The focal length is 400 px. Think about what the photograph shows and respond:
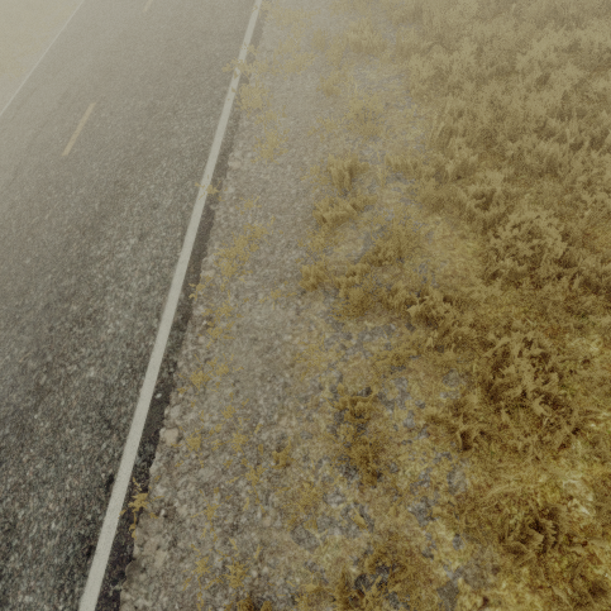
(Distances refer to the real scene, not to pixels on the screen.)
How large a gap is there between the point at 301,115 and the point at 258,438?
5694mm

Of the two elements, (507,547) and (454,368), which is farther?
(454,368)

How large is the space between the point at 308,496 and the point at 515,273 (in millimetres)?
3382

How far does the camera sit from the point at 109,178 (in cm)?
775

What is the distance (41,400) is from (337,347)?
405 cm

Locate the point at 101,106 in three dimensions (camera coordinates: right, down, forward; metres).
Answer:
(-4.61, -4.52, 9.30)

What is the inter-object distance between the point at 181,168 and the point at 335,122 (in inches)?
113

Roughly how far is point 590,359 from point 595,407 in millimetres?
626

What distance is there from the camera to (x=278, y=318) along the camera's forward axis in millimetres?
5340

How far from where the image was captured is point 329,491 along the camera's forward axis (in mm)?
4119

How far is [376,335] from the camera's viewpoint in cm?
479

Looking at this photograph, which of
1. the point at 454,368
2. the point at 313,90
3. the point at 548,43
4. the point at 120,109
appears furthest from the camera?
the point at 120,109

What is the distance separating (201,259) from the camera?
623cm

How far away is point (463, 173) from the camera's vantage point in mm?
5723

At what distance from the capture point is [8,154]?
959 centimetres

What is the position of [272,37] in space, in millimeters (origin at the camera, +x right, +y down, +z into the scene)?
(-731, -6077, 9109)

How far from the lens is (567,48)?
20.6ft

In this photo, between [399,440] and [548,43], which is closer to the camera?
[399,440]

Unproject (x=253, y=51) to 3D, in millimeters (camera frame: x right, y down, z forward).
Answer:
(-1128, -5600, 8873)

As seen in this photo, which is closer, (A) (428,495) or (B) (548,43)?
(A) (428,495)

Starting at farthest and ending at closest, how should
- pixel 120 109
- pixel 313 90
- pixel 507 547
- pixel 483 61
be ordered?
pixel 120 109, pixel 313 90, pixel 483 61, pixel 507 547

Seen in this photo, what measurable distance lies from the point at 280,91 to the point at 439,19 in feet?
10.3

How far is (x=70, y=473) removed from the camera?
492cm
